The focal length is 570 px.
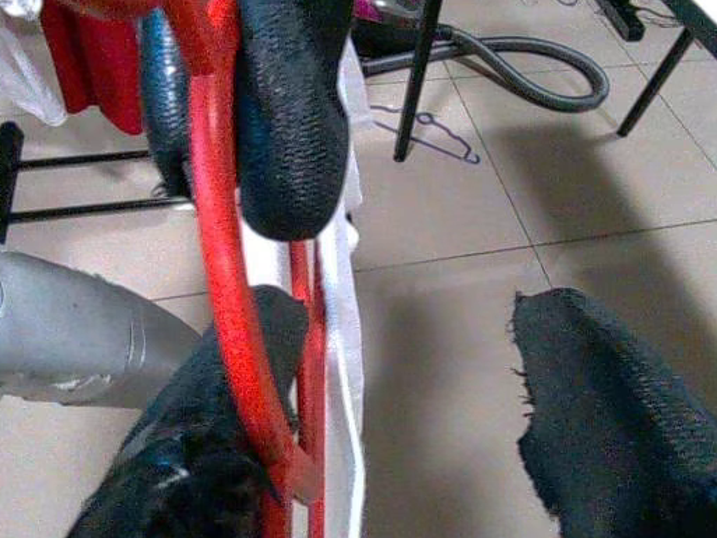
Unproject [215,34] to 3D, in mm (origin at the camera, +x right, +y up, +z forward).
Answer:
(-17, 27, 66)

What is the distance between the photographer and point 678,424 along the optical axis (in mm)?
62

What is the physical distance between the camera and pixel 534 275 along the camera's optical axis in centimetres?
109.8

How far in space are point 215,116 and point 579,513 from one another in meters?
0.07

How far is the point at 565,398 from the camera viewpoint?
79 mm

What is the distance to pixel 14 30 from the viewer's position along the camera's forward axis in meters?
0.81

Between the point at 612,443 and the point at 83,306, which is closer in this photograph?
the point at 612,443

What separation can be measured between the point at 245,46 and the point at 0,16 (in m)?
0.91

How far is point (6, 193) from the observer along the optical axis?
3.714ft

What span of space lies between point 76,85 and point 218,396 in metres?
1.06

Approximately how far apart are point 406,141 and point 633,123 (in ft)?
1.80

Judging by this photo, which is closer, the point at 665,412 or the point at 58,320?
the point at 665,412

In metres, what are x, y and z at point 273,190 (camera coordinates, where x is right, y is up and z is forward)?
(-0.011, 0.010, 0.074)

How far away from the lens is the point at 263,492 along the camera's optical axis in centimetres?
6.7

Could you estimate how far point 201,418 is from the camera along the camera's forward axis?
64 mm

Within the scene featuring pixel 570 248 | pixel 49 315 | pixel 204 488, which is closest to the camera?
pixel 204 488

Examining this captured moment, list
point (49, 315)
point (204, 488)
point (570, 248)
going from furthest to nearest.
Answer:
1. point (570, 248)
2. point (49, 315)
3. point (204, 488)

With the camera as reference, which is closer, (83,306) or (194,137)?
(194,137)

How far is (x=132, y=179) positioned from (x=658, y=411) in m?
1.25

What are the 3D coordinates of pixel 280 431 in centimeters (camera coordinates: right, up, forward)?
(-1.0, -2.0, 6.9)

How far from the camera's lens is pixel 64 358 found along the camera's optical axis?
376mm

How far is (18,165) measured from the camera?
1.18 metres

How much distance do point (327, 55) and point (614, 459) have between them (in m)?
0.07
